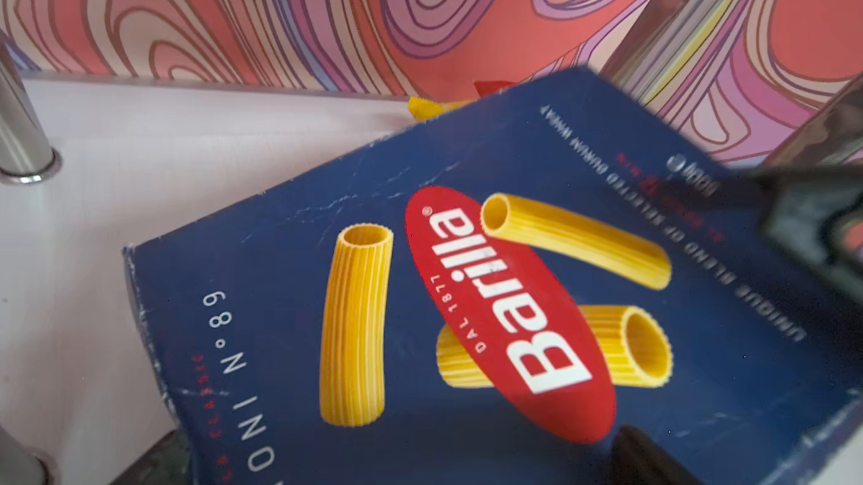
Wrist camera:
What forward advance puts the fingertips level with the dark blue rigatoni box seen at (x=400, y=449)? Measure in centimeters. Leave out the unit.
0.7
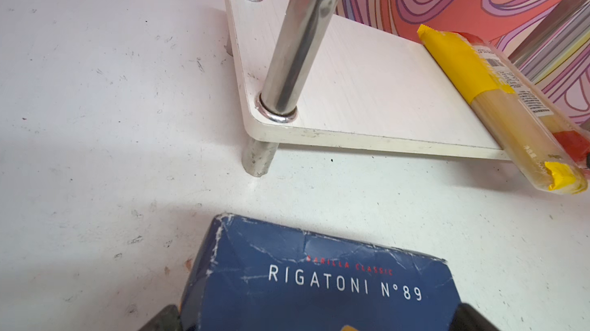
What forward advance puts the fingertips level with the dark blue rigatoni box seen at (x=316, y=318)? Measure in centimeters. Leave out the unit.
1.6
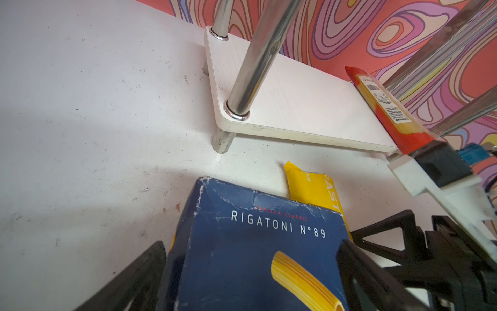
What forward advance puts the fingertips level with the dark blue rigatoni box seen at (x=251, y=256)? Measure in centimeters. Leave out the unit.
1.2
